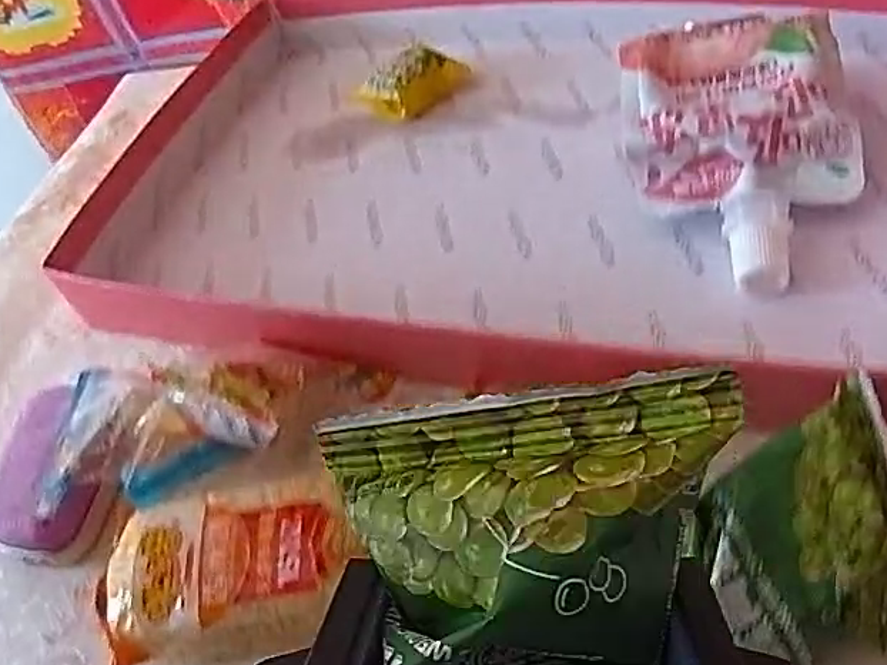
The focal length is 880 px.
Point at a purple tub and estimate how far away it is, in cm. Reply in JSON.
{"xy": [37, 493], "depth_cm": 23.1}
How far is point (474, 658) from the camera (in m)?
0.099
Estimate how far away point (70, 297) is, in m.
0.281
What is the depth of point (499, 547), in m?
0.099
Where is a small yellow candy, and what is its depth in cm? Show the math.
Position in the image: (411, 82)
Endpoints: (375, 115), (448, 55)
Size in the image = sqrt((448 - 375)^2 + (115 - 55)^2) = 94 px
Physical size ≈ 3.6 cm
Distance from the camera = focal length * physical size / size in the image = 880 * 3.6 / 94 = 33.7 cm
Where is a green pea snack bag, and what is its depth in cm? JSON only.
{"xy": [536, 528], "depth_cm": 9.8}
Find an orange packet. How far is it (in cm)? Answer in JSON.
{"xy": [223, 557], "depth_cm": 19.7}
